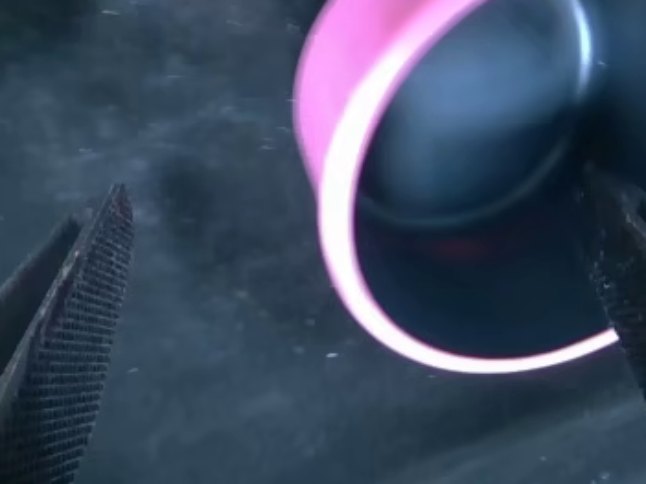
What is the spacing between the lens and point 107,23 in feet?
0.411

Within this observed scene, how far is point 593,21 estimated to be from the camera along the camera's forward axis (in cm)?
14.5

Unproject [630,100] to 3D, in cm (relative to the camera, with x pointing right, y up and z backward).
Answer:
(7.3, 3.4, -14.3)

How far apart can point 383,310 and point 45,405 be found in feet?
0.199

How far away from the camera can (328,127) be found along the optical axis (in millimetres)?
102

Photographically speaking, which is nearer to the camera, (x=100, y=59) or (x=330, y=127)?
(x=330, y=127)

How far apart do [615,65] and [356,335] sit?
10.4cm

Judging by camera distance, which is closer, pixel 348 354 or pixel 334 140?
pixel 334 140

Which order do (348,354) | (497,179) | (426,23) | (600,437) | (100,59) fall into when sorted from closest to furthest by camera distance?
(426,23), (100,59), (497,179), (348,354), (600,437)

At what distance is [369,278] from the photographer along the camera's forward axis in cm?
11.8

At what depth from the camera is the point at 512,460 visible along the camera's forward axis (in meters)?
0.239

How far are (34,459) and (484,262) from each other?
114 millimetres

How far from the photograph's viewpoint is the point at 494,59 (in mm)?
148

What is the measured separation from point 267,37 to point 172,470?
0.148m

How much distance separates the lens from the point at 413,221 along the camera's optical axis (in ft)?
0.545

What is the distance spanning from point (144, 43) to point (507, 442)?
0.631 ft

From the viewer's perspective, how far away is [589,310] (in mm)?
135

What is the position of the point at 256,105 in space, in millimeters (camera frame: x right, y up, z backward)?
(-16, 33, -142)

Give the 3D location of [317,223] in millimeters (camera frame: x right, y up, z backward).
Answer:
(-2, 5, -163)

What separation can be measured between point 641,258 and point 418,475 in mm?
161

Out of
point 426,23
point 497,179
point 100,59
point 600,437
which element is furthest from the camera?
point 600,437

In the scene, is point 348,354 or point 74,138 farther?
point 348,354

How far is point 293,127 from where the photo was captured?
0.481 ft
